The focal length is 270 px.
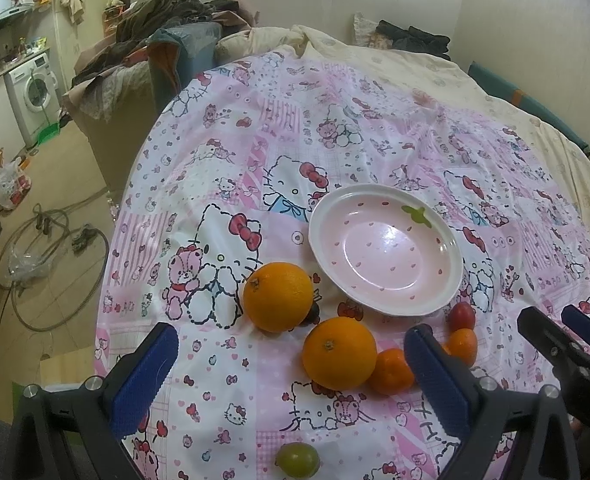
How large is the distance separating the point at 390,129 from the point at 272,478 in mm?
608

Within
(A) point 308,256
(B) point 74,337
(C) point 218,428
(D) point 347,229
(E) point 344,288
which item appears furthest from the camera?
(B) point 74,337

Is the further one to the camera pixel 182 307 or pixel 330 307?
pixel 330 307

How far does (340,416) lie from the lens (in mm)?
185

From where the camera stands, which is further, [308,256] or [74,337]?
[74,337]

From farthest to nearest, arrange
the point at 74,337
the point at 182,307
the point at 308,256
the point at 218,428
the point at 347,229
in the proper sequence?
the point at 74,337, the point at 347,229, the point at 308,256, the point at 182,307, the point at 218,428

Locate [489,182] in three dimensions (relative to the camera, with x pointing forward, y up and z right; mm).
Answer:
(439, 123, 404)

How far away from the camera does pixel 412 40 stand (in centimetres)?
111.2

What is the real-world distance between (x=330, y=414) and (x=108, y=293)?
0.27 metres

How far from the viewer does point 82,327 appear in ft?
2.06

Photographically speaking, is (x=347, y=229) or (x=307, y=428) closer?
(x=307, y=428)

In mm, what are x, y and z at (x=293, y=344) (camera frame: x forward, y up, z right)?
(225, -93, -1)

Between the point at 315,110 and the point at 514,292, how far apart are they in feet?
1.63

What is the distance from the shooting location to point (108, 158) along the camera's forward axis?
69.2cm

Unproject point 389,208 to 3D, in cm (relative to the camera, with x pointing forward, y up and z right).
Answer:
(35.8, 4.5, 13.3)

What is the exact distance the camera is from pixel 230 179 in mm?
332

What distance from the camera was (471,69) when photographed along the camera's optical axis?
1078 mm

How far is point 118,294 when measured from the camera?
10.23 inches

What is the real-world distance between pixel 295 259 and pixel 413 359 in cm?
20.1

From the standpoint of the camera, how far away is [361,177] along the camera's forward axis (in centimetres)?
39.0

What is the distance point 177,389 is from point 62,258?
1033 mm

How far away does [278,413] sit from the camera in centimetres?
17.8

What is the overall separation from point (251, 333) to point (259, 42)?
2.934ft
